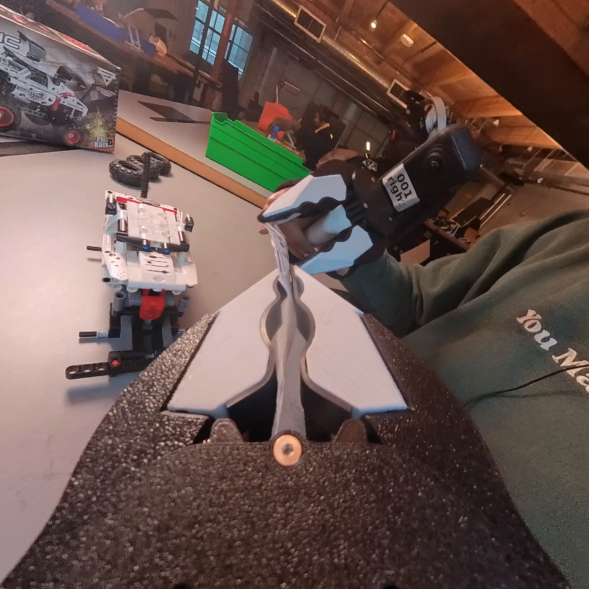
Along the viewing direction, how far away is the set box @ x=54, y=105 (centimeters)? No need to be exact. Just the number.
38
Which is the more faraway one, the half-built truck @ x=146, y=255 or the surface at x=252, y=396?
half-built truck @ x=146, y=255
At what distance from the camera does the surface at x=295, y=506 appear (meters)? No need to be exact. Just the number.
0.04
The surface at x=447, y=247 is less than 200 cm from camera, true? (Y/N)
N
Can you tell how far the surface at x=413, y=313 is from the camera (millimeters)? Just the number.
392
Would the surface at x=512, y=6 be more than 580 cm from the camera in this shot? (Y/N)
N
